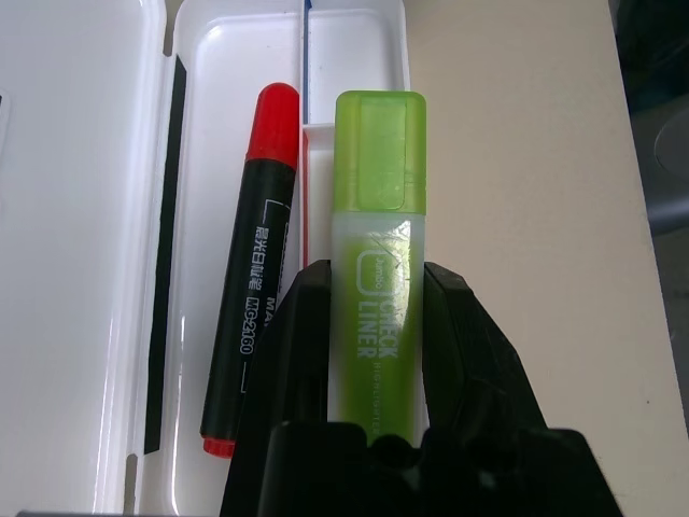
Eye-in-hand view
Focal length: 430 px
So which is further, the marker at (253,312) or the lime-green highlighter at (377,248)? The more distant is the marker.
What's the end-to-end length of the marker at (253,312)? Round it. Maybe 5 inches.
